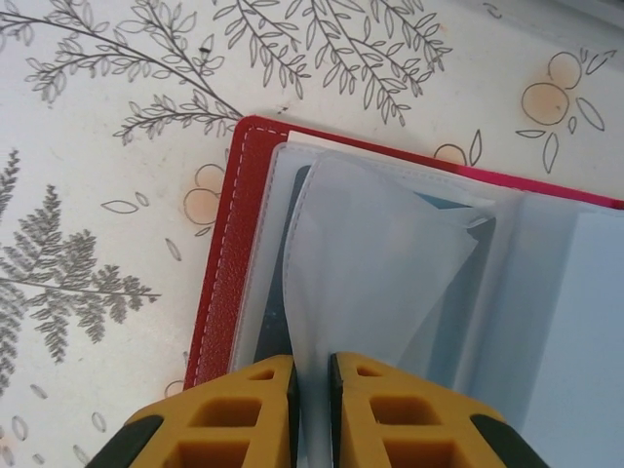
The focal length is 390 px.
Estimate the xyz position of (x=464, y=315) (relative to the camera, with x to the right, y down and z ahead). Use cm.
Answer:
(4.0, 2.2, 10.0)

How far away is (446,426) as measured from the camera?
60mm

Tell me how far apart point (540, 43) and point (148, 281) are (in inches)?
4.83

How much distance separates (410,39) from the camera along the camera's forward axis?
10.0 cm

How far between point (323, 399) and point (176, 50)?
0.096 m

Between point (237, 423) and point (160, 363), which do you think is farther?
point (160, 363)

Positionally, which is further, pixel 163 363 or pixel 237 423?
pixel 163 363

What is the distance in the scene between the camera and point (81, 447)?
0.107 m

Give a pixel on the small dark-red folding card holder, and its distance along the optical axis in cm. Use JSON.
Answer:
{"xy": [216, 292], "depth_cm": 10.3}

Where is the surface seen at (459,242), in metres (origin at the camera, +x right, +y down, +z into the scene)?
(0.037, 0.002, 0.097)

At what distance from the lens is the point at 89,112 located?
0.100m

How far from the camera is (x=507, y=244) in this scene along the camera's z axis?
102 millimetres

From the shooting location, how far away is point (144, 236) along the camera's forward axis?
0.338 feet

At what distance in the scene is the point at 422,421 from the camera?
0.230 feet

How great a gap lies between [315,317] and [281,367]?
15 millimetres

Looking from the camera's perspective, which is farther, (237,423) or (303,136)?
(303,136)

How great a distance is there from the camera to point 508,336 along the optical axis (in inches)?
3.95

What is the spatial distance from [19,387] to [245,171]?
8.7cm
